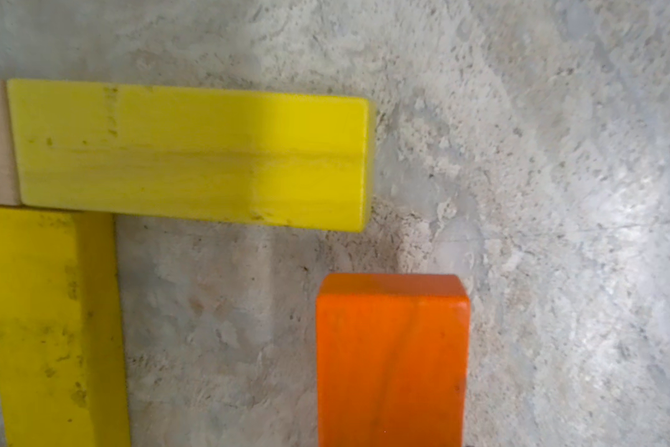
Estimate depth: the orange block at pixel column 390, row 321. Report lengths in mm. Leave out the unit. 77
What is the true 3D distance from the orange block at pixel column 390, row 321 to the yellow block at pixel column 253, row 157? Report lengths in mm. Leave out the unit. 50
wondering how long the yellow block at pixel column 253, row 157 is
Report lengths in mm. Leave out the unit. 87
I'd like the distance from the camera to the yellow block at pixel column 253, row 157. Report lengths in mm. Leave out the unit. 99
